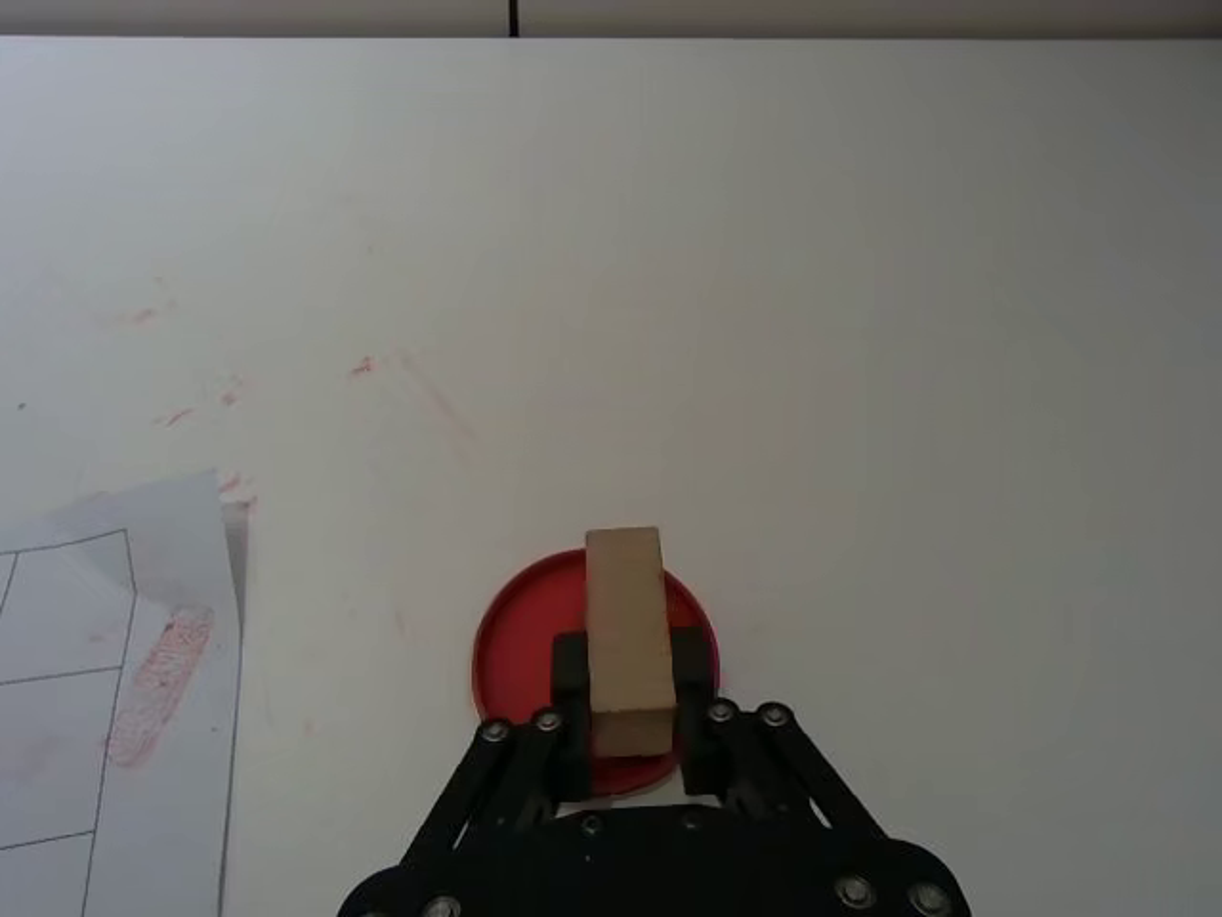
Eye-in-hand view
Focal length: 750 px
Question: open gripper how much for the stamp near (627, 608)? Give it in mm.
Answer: approx. 16 mm

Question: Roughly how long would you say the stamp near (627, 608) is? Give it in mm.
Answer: approx. 48 mm

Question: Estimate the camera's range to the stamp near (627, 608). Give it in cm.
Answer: approx. 15.7 cm

